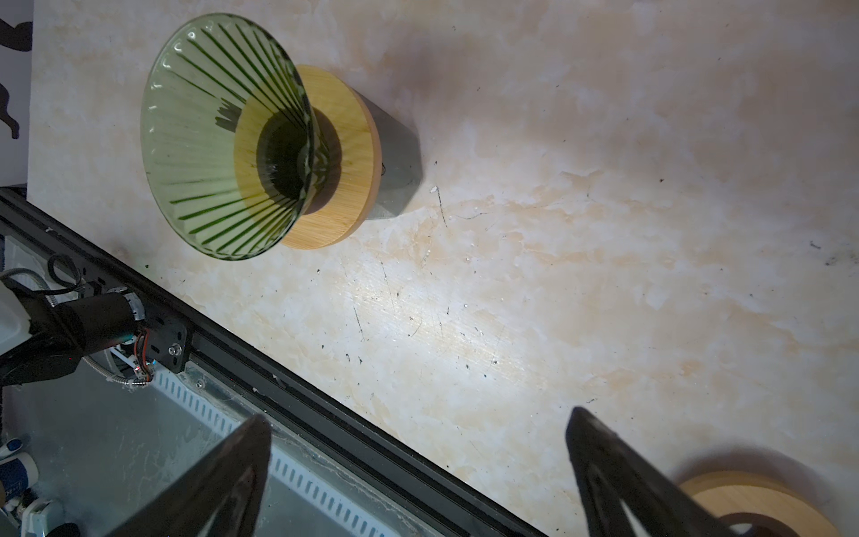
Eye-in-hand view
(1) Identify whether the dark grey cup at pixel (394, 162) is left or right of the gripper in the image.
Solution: The dark grey cup at pixel (394, 162)? left.
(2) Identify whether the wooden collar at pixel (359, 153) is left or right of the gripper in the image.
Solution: The wooden collar at pixel (359, 153)? left.
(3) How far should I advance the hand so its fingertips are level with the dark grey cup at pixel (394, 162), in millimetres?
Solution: About 219 mm along the axis.
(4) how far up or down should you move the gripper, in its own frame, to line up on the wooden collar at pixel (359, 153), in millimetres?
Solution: You'd move 59 mm up.
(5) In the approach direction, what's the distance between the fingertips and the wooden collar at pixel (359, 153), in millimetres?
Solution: The wooden collar at pixel (359, 153): 114 mm.
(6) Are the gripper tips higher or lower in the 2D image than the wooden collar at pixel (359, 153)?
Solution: The gripper tips are lower in the 2D image.
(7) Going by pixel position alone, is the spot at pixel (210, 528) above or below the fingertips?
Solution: In the image, the spot at pixel (210, 528) is below the fingertips.
